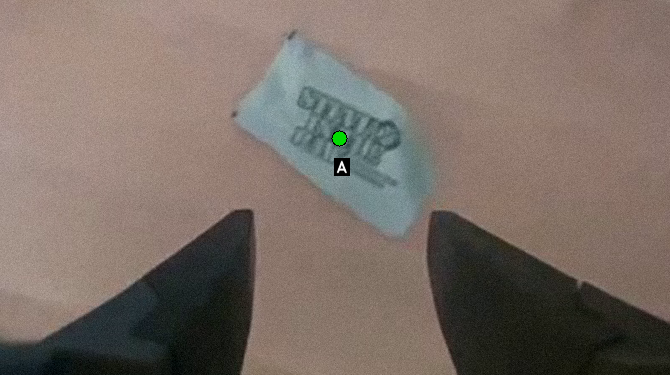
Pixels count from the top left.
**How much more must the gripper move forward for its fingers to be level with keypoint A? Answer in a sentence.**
That'd be 5.8 cm.

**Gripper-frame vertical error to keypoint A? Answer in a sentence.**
Moving 0.3 cm up aligns it.

